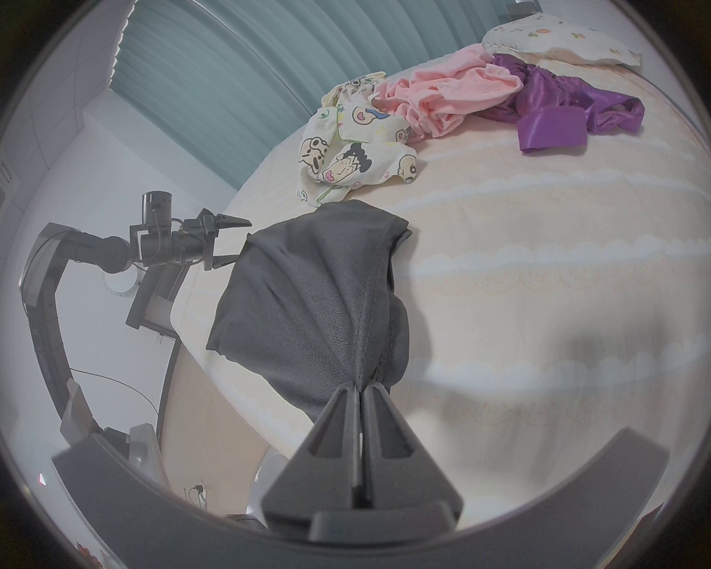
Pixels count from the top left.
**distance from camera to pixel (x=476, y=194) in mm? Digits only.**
142

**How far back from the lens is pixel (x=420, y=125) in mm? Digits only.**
199

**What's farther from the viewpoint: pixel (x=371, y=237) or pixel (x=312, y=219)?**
pixel (x=312, y=219)

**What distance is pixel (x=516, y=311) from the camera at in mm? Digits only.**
93

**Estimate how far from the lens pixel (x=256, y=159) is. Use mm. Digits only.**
1734

